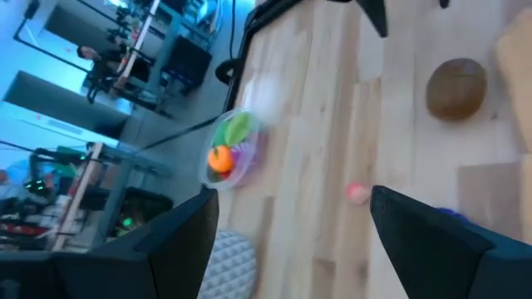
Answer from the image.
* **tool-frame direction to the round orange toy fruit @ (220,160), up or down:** down
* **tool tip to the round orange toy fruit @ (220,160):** 42.4 cm
